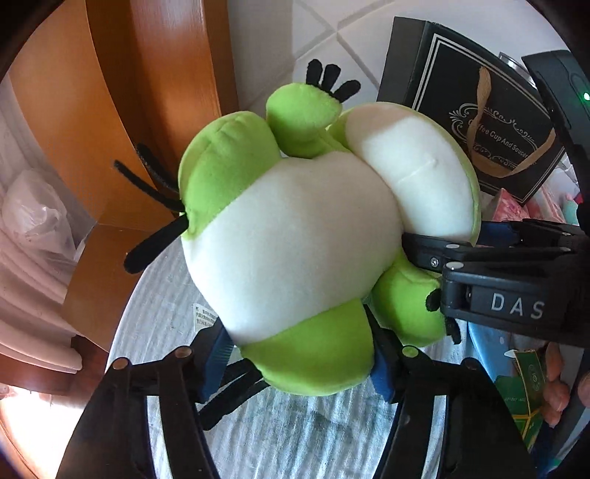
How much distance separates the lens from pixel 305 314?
86 millimetres

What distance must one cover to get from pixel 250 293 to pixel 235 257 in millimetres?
15

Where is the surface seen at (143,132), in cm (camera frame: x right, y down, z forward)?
(-20.5, -15.9, 22.7)

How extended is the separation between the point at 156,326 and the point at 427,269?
0.602 ft

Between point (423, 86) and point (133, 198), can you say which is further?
point (133, 198)

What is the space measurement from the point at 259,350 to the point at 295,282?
3.4 cm

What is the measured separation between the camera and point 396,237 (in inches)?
4.32

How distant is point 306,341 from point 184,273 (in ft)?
0.398

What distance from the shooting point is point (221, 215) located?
0.272 ft

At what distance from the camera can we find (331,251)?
8.7 cm

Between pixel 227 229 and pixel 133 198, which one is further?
pixel 133 198

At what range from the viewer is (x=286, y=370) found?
0.082 metres

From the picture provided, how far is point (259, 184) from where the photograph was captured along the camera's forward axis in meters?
0.085

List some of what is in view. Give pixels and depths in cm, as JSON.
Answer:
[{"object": "white ribbed cloth", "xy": [295, 435], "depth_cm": 11.0}]

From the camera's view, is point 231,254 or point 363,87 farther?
point 363,87

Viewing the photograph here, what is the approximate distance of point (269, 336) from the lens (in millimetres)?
87

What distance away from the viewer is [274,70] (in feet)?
0.858

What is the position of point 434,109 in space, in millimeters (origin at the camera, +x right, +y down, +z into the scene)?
(138, -138, 160)
